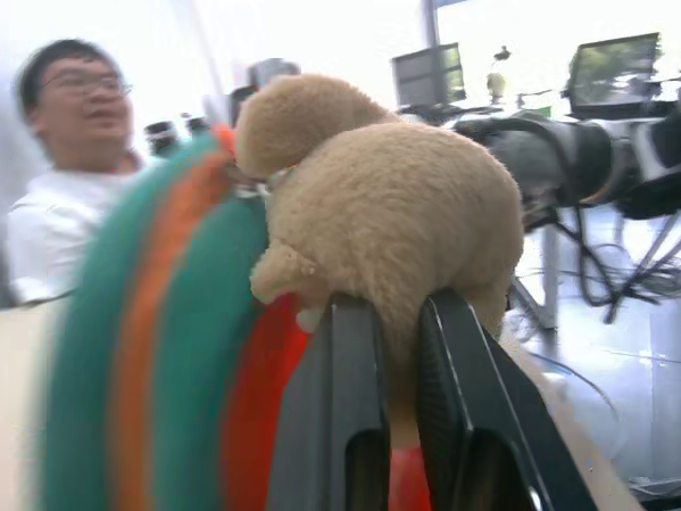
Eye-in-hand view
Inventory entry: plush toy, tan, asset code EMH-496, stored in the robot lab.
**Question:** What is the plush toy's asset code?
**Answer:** The plush toy's asset code is EMH-496.

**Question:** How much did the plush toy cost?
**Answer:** Can't tell from the photo.

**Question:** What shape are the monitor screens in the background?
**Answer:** Rectangular.

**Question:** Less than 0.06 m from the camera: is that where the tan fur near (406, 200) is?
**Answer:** No.

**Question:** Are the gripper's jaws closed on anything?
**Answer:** Yes, on part of the plush toy.

